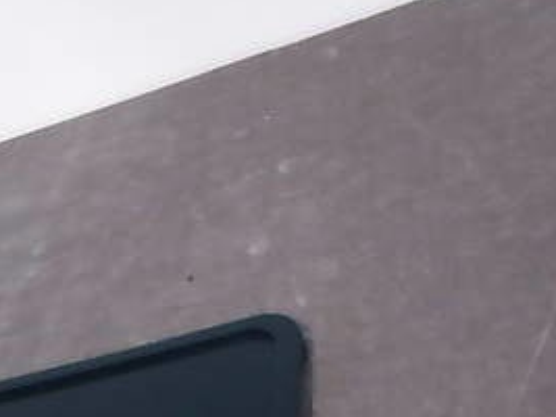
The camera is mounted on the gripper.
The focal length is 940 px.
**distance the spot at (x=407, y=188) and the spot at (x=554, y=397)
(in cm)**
Approximately 18.3 centimetres

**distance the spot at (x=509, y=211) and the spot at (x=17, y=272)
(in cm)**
Approximately 30.3 centimetres

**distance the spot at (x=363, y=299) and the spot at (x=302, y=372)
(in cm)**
Approximately 5.7 centimetres

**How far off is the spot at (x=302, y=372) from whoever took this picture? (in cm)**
Approximately 40.6 centimetres

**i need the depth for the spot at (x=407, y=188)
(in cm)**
Approximately 51.5 centimetres

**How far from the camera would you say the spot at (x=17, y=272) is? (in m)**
Approximately 0.585 metres

